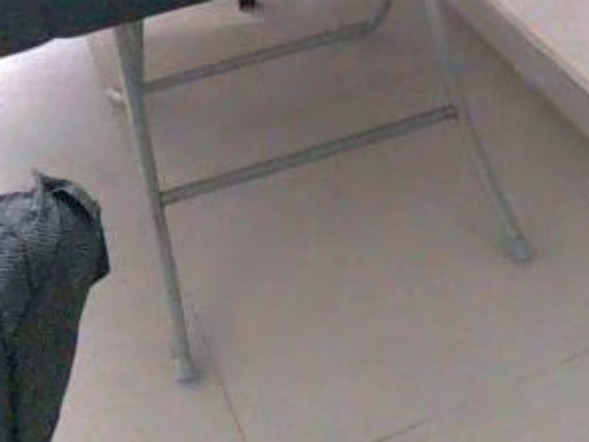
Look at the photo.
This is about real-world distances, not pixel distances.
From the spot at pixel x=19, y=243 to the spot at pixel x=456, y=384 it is 94.2 centimetres.
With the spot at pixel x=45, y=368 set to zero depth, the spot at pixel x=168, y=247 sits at 92.4 centimetres.
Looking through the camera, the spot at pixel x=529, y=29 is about 118.2 centimetres away.
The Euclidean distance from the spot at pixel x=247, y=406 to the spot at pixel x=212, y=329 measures 11.6 centimetres.
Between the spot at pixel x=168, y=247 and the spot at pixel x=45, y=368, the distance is 93.3 centimetres.
